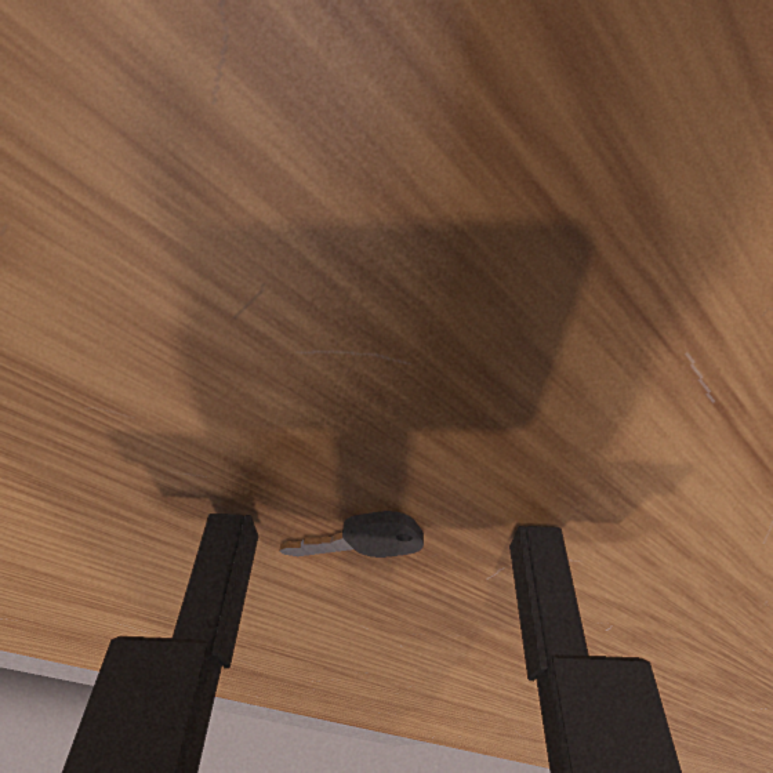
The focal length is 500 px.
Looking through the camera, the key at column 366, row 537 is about 12 cm away.
